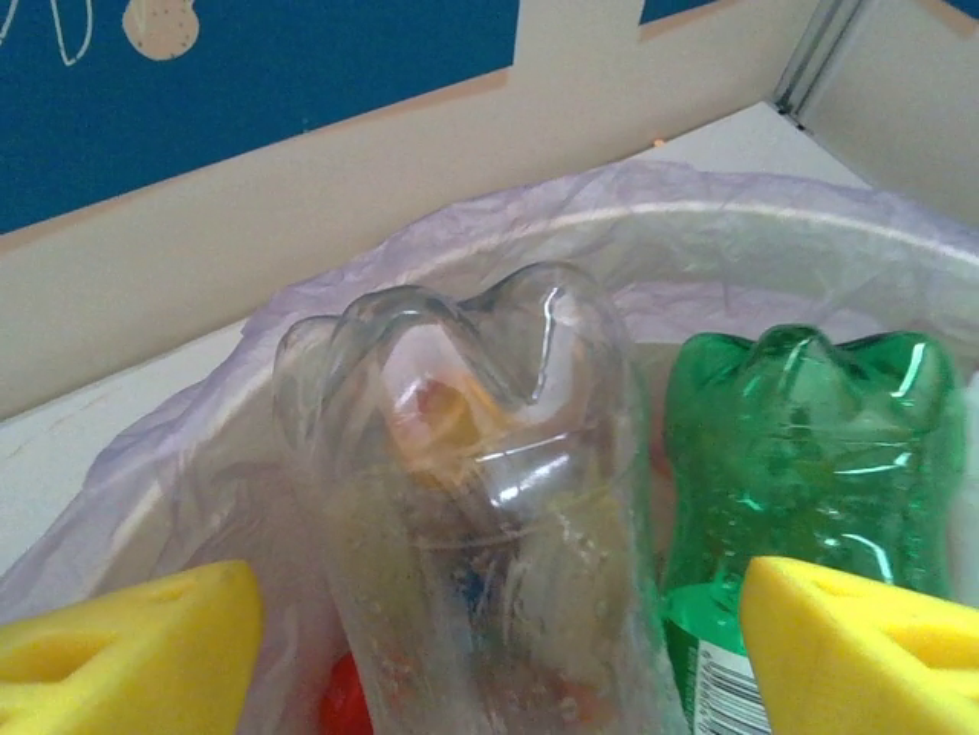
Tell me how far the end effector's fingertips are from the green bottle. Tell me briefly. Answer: Straight-line range from the fingertips to the green bottle: 0.074m.
